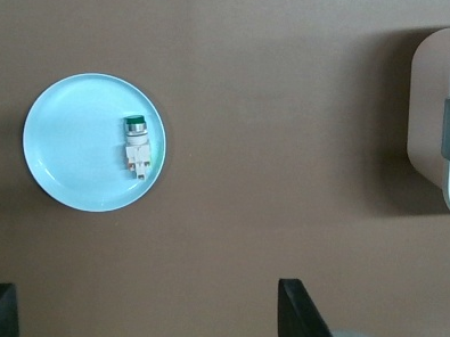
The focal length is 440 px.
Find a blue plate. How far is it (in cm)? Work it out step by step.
Pixel: (74, 141)
Opposite edges: (23, 142), (165, 142)
Size in pixels = 165 - 23 = 142 px
True size ~ 18.5 cm
Distance = focal length * true size / size in pixels = 440 * 18.5 / 142 = 57.3 cm
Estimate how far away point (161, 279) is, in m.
0.628
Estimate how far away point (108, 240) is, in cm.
61.6
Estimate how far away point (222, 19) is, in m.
0.560
